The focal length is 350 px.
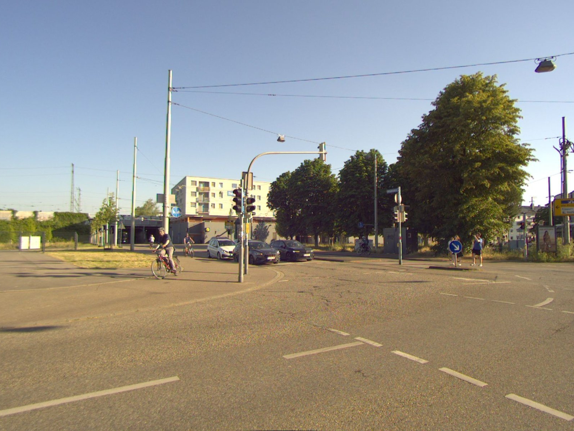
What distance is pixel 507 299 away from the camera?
26.6ft

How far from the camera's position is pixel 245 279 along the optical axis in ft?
41.5

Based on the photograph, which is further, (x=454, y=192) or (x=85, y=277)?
(x=454, y=192)

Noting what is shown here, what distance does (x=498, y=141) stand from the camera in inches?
1082

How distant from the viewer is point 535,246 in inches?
1058

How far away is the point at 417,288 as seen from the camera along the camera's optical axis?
9.96 m

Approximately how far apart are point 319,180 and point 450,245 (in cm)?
3784

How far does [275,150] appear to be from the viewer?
53.0 feet

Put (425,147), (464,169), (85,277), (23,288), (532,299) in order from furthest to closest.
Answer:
(425,147) > (464,169) > (85,277) > (23,288) > (532,299)

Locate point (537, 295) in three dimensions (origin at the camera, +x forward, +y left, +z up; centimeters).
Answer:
(852, -604, -185)

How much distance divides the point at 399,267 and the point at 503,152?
1996 cm

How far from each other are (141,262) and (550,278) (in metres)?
17.3

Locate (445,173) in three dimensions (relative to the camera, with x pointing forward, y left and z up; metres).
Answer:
(30.43, -13.55, 3.45)

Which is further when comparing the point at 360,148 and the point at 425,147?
the point at 360,148

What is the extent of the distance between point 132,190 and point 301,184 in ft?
86.5

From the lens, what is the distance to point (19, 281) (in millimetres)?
11086

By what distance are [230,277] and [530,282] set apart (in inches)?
386

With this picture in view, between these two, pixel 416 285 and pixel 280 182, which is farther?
pixel 280 182

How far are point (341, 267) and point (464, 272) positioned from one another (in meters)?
5.25

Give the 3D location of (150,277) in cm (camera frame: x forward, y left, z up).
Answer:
(1244, 483, -211)

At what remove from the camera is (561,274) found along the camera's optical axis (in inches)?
500

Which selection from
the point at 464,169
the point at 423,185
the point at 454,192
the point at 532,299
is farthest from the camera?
the point at 423,185

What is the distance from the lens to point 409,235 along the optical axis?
119 feet
